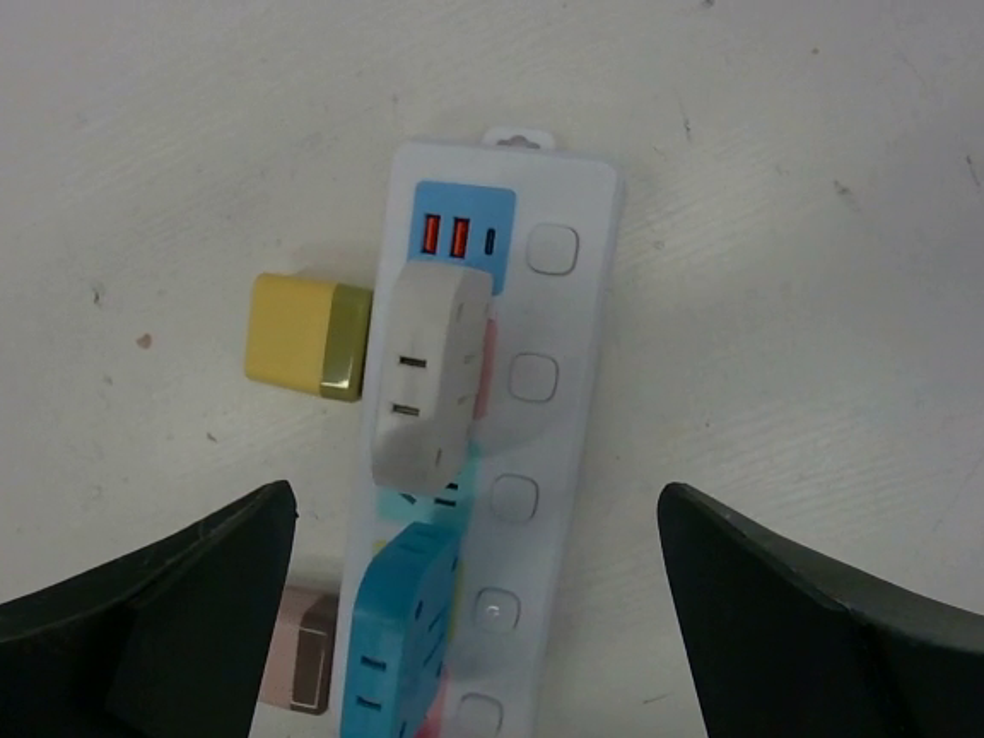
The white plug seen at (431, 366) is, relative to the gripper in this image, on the left.
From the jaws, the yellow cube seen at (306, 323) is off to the left as seen in the photo.
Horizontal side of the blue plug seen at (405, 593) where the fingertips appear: right
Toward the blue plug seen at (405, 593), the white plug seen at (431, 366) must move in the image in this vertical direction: down.
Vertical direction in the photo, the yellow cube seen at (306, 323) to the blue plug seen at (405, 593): down.
